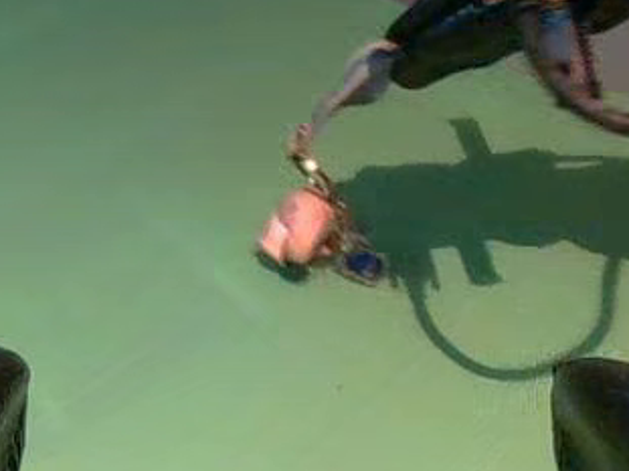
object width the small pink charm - 0.028 m.
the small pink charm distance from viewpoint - 0.369 m.
